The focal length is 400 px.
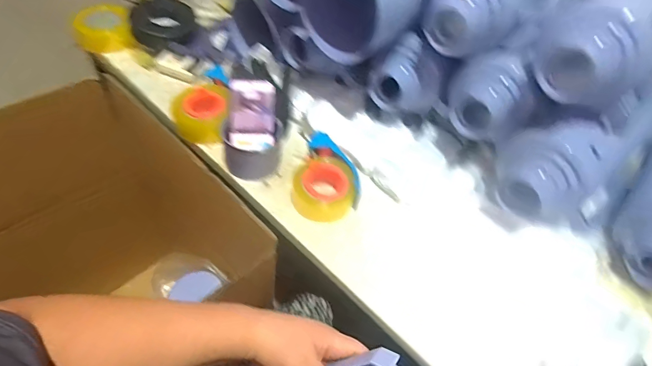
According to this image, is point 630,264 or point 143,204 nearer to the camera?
point 630,264

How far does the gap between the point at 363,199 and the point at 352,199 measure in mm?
41

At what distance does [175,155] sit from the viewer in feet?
3.27

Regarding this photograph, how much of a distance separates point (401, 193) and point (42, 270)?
0.81 metres

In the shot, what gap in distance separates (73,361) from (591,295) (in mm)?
725

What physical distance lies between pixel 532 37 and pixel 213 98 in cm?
60.0

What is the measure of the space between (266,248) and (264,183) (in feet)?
0.68

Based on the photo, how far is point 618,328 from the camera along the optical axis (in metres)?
0.62

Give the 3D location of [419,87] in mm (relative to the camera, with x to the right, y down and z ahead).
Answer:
(177, -182, 755)

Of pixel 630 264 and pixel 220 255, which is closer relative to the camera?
pixel 630 264

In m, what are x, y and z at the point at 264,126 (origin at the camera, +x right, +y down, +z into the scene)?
(-0.113, -0.103, 0.725)

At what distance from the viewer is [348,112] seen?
0.83 m

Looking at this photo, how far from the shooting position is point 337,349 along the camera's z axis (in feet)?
1.22

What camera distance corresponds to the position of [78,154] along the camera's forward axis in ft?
2.76

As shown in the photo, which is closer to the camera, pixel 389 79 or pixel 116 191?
pixel 389 79

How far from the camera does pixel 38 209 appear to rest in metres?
0.84

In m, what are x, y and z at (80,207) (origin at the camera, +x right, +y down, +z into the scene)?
(-0.554, 0.056, 0.898)

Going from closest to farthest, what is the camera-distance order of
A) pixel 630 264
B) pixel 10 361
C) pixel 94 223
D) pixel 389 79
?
pixel 10 361
pixel 630 264
pixel 389 79
pixel 94 223

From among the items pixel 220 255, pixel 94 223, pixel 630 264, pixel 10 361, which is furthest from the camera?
pixel 220 255

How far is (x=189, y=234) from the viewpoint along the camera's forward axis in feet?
3.53

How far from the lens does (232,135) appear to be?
714 mm

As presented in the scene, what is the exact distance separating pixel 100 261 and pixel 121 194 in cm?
17.2

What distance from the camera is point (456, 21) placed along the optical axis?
633mm
